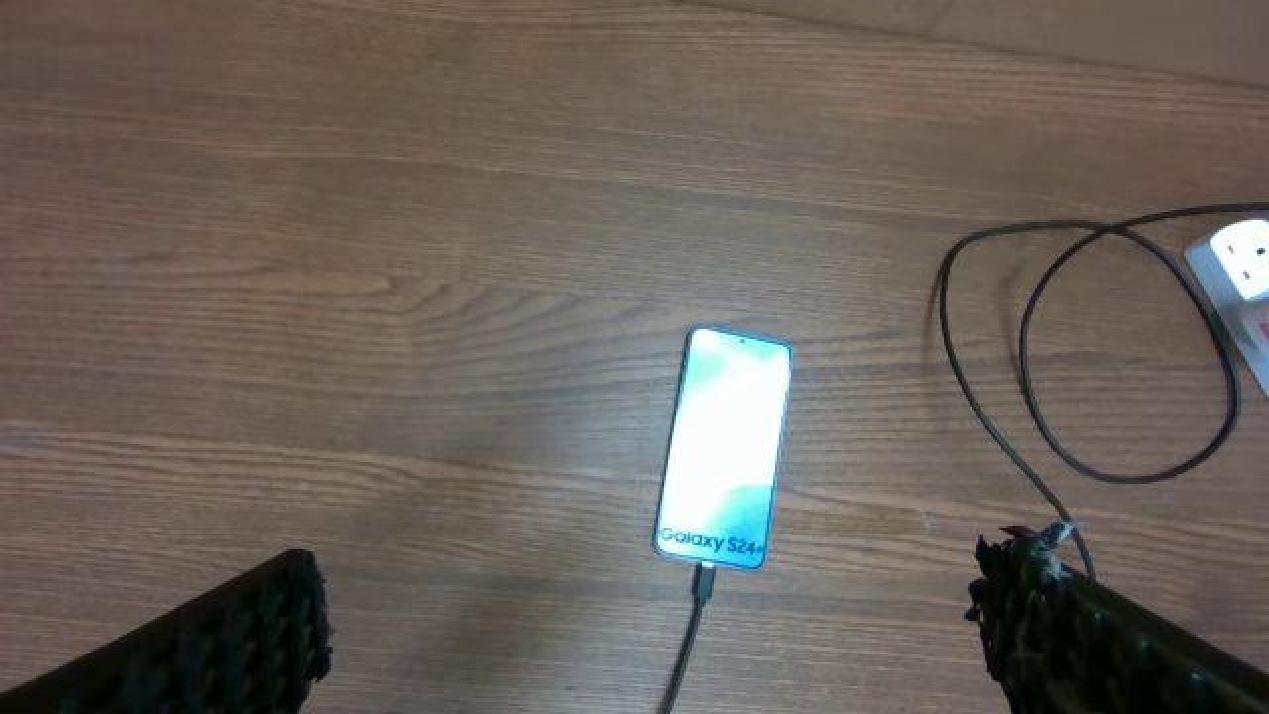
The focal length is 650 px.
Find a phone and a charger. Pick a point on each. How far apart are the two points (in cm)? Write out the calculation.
Phone: pixel (716, 514), depth: about 43.3 cm
Charger: pixel (1226, 258), depth: about 48.8 cm
Gap across the image: about 43.7 cm
Depth gap = 48.8 - 43.3 = 5.5 cm
Distance = sqrt(gap across the image^2 + depth gap^2) = sqrt(43.7^2 + 5.5^2) = 44.0 cm
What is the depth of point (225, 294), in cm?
43.4
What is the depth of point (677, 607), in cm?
42.7
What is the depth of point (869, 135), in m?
0.51
